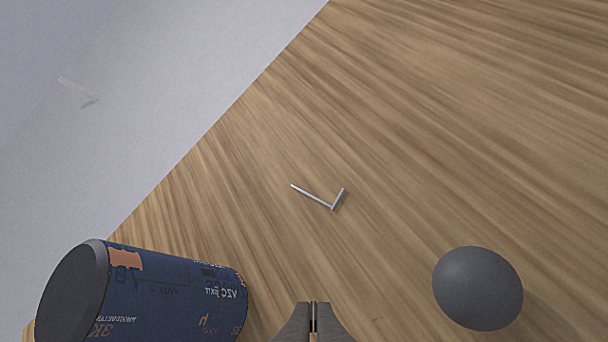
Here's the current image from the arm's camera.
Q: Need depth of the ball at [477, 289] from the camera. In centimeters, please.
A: 14.4 cm
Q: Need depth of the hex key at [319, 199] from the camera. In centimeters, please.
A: 25.5 cm
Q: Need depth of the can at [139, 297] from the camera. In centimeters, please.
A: 17.9 cm
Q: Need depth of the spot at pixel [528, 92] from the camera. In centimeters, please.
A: 20.5 cm
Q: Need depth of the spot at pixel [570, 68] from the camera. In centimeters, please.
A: 19.7 cm
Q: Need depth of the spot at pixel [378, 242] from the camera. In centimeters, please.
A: 21.9 cm
